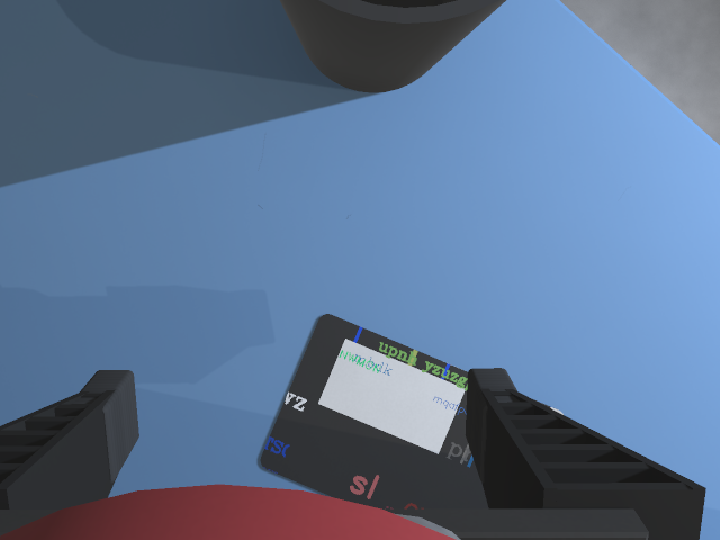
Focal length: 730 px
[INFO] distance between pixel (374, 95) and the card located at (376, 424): 106mm
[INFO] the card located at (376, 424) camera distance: 235mm
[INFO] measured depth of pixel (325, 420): 234mm
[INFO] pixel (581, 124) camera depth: 239mm
